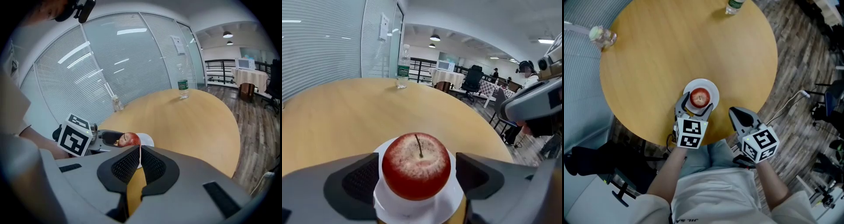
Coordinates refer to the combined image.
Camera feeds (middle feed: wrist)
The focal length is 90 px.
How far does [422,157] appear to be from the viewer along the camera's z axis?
0.280 feet

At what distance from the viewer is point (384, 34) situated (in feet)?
4.384

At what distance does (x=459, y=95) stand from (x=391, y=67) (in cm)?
243.2

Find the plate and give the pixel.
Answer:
(418, 215)

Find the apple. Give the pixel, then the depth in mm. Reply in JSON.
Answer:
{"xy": [415, 165], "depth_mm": 80}

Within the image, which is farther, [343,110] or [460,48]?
[460,48]

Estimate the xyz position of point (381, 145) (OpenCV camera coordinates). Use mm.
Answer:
(-71, 60, 146)

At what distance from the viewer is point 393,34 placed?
1.737 meters

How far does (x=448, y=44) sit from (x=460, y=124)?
4.803m

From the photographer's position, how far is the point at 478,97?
11.410 feet

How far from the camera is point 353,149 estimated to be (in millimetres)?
138

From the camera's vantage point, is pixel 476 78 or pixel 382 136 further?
pixel 476 78

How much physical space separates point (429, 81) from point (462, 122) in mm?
3480

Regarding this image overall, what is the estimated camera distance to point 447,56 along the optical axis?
12.797 feet

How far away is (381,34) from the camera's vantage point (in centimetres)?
122.2

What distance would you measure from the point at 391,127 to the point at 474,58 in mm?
5418

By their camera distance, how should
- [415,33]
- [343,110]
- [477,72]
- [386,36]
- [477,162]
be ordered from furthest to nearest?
1. [415,33]
2. [477,72]
3. [386,36]
4. [343,110]
5. [477,162]

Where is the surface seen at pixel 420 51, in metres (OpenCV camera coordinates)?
(-0.064, -2.878, 3.803)

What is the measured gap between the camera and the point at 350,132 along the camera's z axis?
0.168 metres
